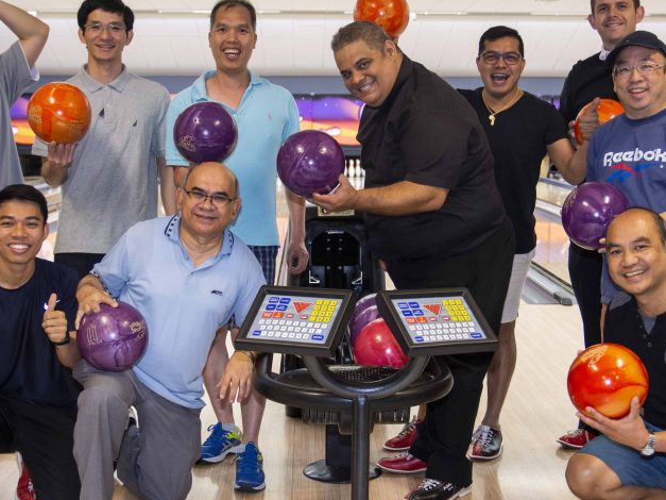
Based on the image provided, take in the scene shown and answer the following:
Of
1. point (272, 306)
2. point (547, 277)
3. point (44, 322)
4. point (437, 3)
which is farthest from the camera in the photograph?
point (437, 3)

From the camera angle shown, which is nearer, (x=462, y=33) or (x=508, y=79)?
(x=508, y=79)

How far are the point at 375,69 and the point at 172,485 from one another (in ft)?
3.85

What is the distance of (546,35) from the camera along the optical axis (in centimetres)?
1295

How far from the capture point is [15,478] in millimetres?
2709

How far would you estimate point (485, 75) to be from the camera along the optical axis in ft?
9.16

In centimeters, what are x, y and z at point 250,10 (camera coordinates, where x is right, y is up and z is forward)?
(-24, 70, 276)

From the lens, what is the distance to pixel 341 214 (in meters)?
3.34

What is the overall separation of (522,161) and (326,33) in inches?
409

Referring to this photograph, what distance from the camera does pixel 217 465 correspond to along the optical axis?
282cm

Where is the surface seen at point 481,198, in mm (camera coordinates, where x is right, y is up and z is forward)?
(385, 133, 2413)

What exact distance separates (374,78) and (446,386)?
0.80 meters

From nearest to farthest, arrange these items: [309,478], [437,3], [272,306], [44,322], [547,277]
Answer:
[272,306], [44,322], [309,478], [547,277], [437,3]

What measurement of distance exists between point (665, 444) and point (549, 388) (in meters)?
1.81

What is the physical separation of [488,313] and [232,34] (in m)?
1.08

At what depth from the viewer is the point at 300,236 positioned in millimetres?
2950

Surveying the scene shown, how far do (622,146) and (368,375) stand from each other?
0.96m

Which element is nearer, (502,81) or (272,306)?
(272,306)

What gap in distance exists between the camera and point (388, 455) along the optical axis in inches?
115

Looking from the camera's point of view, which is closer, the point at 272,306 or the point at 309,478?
the point at 272,306

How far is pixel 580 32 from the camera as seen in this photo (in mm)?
12888

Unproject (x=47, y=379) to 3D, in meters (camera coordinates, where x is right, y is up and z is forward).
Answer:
(-0.73, -0.33, 2.35)

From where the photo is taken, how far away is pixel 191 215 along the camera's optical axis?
225 cm
